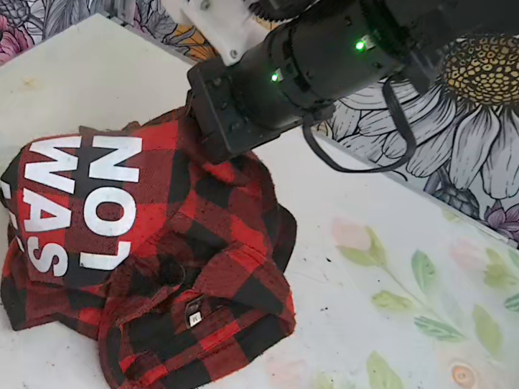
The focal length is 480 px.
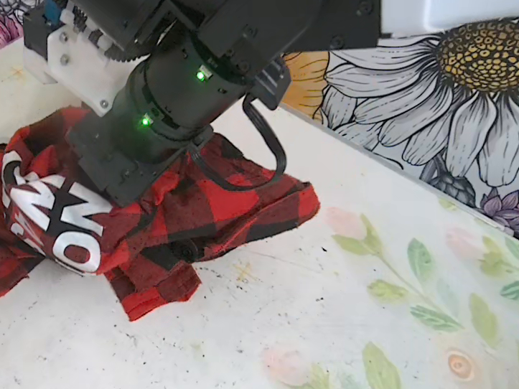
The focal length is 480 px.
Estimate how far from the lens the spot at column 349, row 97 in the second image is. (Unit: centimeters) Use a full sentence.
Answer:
Looking through the camera, the spot at column 349, row 97 in the second image is about 72.3 cm away.
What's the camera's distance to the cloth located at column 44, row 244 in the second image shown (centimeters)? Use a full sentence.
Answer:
The cloth located at column 44, row 244 in the second image shown sits 33.8 cm from the camera.
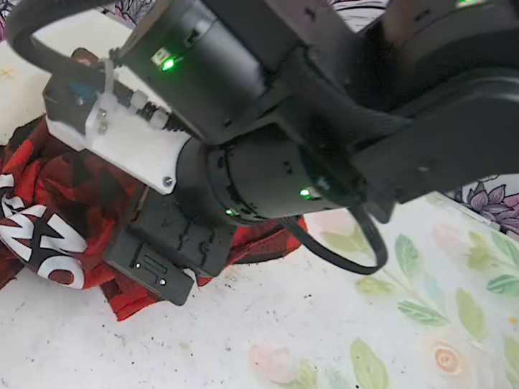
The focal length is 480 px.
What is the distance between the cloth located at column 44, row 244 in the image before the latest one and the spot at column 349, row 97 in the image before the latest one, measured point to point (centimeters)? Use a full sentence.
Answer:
The Euclidean distance from the cloth located at column 44, row 244 in the image before the latest one to the spot at column 349, row 97 in the image before the latest one measures 49.7 cm.
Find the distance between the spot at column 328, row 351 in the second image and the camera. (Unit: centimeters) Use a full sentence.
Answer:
The camera sees the spot at column 328, row 351 in the second image at a depth of 46.8 cm.
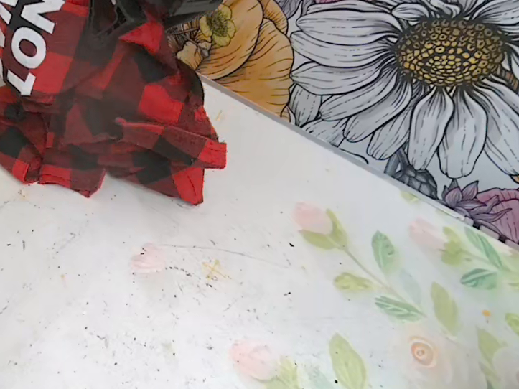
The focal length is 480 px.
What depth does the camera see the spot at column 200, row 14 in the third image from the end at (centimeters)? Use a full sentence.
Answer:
The distance between the lens and the spot at column 200, row 14 in the third image from the end is 24.9 cm.
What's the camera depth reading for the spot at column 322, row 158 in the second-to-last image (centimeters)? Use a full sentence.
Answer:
The camera is separated from the spot at column 322, row 158 in the second-to-last image by 22.4 cm.
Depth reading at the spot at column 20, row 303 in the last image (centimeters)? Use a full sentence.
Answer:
Measured from the camera, the spot at column 20, row 303 in the last image is 39.2 cm away.
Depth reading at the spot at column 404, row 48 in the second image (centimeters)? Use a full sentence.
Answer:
The picture puts the spot at column 404, row 48 in the second image at a depth of 65.9 cm.
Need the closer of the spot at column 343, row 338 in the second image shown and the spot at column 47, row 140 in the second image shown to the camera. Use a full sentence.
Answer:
Of the spot at column 343, row 338 in the second image shown and the spot at column 47, row 140 in the second image shown, the shallower in depth is the spot at column 47, row 140 in the second image shown.
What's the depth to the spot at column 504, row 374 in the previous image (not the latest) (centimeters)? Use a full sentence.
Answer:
The distance between the lens and the spot at column 504, row 374 in the previous image (not the latest) is 51.7 cm.
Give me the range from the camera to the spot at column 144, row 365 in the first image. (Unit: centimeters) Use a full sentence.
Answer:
From the lens, the spot at column 144, row 365 in the first image is about 36.7 cm away.
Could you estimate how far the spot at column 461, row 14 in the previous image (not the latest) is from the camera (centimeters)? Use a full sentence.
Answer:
The spot at column 461, row 14 in the previous image (not the latest) has a depth from the camera of 18.1 cm.
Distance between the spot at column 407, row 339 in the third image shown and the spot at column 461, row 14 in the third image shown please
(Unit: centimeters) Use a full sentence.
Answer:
The estimated distance from the spot at column 461, row 14 in the third image shown to the spot at column 407, row 339 in the third image shown is 37.8 cm.
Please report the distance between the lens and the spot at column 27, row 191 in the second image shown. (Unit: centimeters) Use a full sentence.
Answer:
The spot at column 27, row 191 in the second image shown lies at roughly 33.1 cm from the camera.
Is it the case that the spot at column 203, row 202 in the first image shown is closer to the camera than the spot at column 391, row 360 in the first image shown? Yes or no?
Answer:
Yes
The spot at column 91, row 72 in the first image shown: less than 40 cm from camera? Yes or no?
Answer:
No
